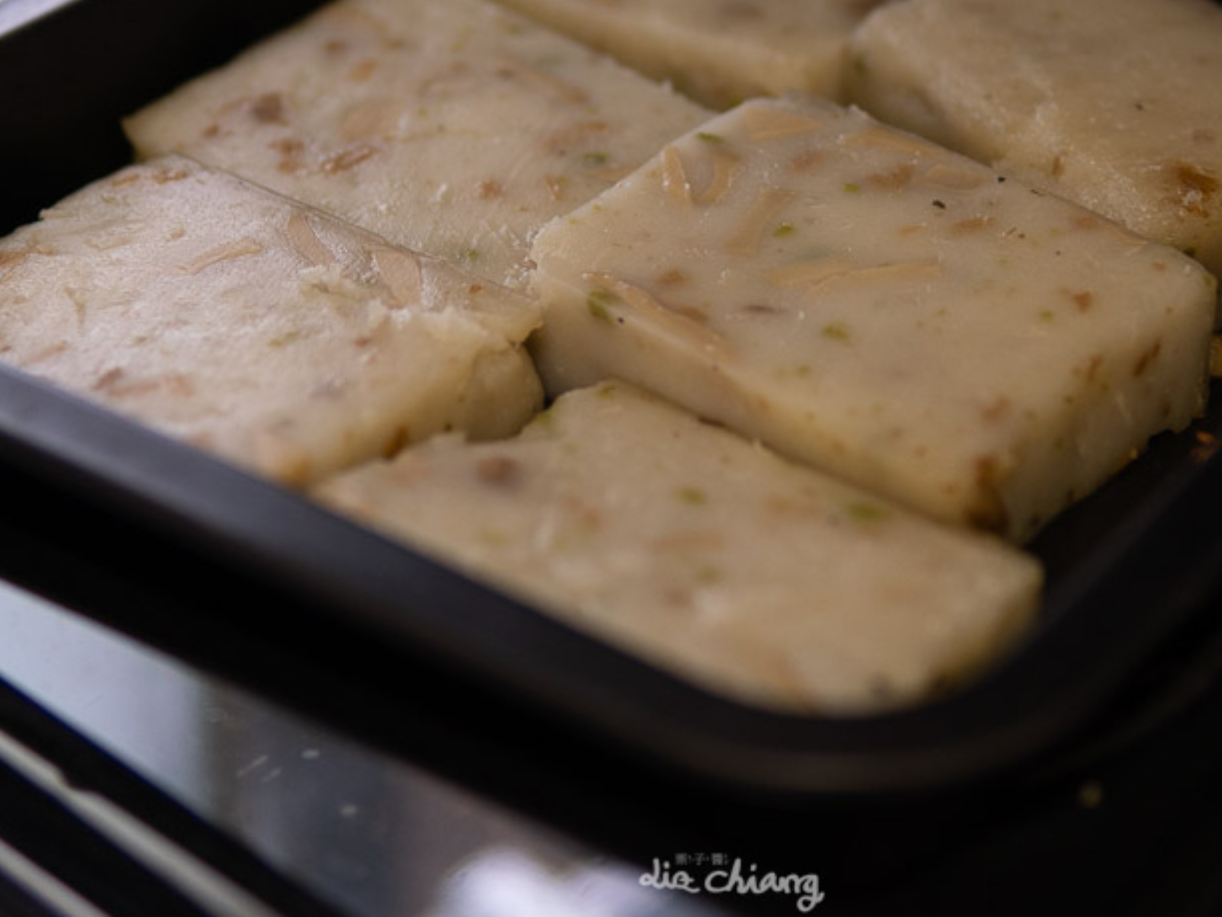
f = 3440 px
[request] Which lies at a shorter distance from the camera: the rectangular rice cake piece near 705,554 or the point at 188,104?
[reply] the rectangular rice cake piece near 705,554
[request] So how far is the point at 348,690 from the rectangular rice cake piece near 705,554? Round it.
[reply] roughly 0.05 metres
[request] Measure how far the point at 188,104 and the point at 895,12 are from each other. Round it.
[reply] roughly 0.12 metres
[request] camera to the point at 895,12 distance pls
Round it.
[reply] roughly 0.57 metres
